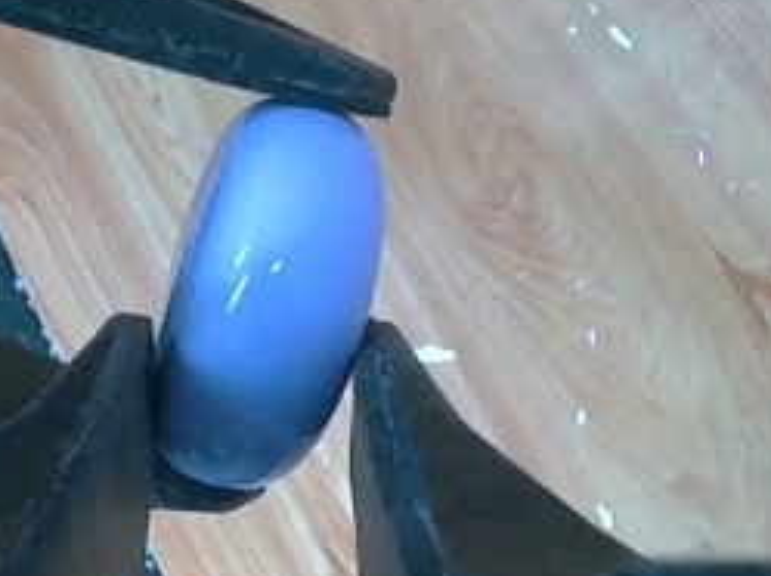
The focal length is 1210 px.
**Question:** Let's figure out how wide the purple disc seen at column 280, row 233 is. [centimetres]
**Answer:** Just about 2.3 centimetres.

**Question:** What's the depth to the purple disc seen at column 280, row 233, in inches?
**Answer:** 5.2 inches or so.

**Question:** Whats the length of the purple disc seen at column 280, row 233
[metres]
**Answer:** It's 0.045 metres long.

